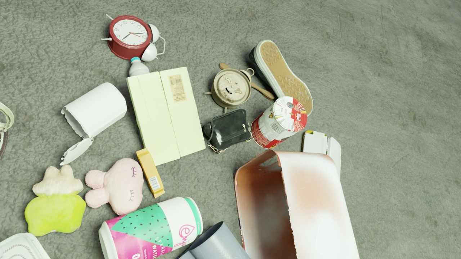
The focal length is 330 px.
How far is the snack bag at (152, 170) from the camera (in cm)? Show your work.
Edges: (141, 149), (160, 195)
Actual size ≈ 9.8 cm
Apparent size = √((160 − 141)² + (195 − 149)²) = 50 px
Depth = focal length × actual size ÷ apparent size = 330 × 9.8 ÷ 50 = 64.7 cm
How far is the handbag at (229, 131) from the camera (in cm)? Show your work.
Edges: (204, 136), (246, 120)
Actual size ≈ 10.3 cm
Apparent size = √((246 − 204)² + (136 − 120)²) = 45 px
Depth = focal length × actual size ÷ apparent size = 330 × 10.3 ÷ 45 = 75.5 cm
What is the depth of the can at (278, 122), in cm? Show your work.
Edges: (257, 143), (301, 103)
Actual size ≈ 14.1 cm
Apparent size = √((301 − 257)² + (143 − 103)²) = 59 px
Depth = focal length × actual size ÷ apparent size = 330 × 14.1 ÷ 59 = 78.9 cm
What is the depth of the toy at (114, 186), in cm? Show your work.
Edges: (84, 182), (143, 182)
Actual size ≈ 10.9 cm
Apparent size = 143 − 84 = 59 px
Depth = focal length × actual size ÷ apparent size = 330 × 10.9 ÷ 59 = 61.0 cm
